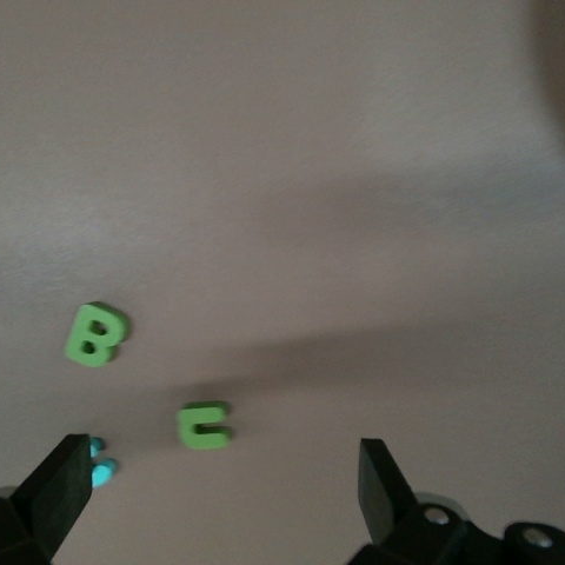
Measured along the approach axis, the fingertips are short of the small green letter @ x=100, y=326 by 0.085 m.
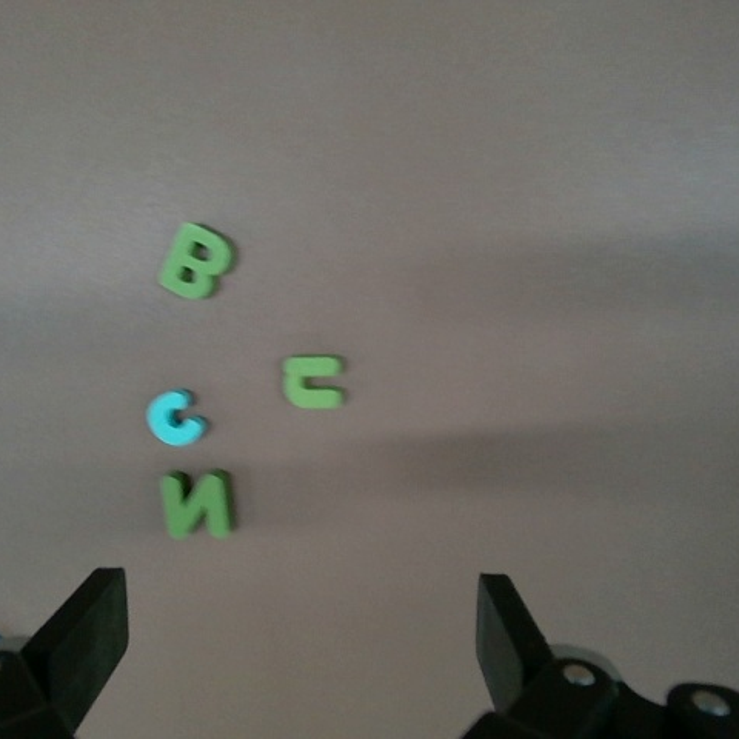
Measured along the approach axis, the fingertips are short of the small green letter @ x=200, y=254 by 0.115 m.
